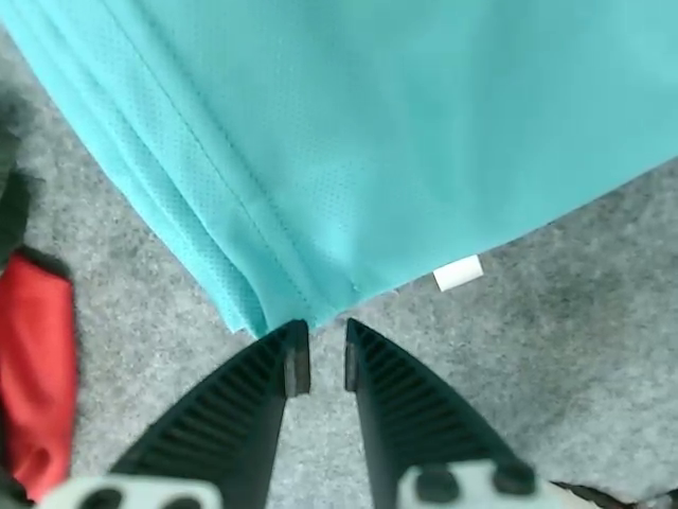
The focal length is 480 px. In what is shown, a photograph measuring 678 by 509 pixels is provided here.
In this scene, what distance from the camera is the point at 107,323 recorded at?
0.471 ft

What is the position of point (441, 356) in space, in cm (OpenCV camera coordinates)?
(3.8, 3.6, 16.3)

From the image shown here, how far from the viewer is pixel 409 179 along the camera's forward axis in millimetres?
133

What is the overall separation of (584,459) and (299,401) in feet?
0.393

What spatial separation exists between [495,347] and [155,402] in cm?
11.5

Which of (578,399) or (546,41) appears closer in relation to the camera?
(546,41)

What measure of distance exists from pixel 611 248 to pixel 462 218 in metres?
0.048

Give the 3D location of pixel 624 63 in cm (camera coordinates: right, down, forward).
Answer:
(7.3, -4.7, 12.0)

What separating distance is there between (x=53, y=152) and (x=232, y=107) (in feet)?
0.146

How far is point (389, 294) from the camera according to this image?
149 millimetres

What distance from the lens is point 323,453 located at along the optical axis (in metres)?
0.173

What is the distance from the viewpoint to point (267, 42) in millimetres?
114

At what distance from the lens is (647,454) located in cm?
19.5

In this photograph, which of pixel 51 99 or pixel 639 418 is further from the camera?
pixel 639 418

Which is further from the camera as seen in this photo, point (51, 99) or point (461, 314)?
point (461, 314)

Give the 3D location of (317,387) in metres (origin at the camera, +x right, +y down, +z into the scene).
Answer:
(-0.004, 0.045, 0.160)

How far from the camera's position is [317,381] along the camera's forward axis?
15.9 centimetres

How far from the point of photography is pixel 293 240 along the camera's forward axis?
0.138 metres

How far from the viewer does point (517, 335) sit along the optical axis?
0.531 feet

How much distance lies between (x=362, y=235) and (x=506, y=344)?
67mm

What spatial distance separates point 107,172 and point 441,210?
0.089 meters
